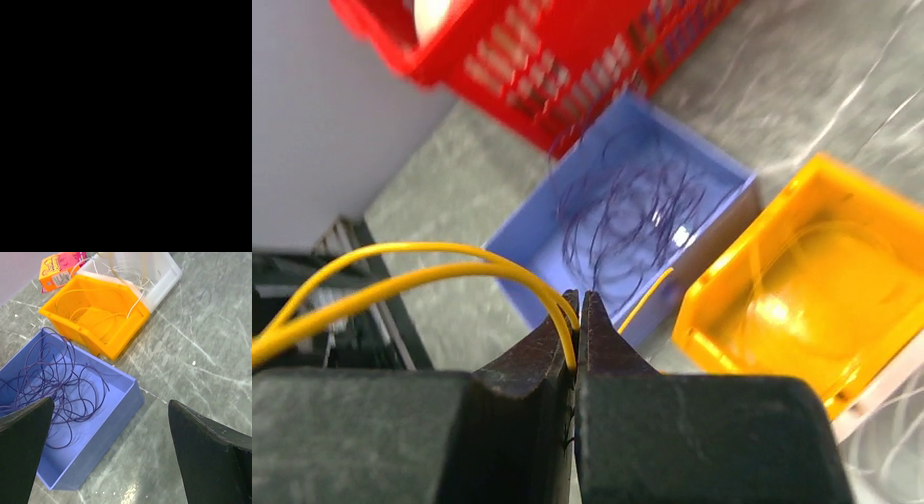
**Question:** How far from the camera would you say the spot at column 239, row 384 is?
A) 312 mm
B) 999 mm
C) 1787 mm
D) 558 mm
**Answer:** A) 312 mm

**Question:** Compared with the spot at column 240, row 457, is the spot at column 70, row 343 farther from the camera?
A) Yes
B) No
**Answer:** A) Yes

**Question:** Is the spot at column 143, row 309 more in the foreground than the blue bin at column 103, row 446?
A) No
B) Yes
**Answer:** A) No

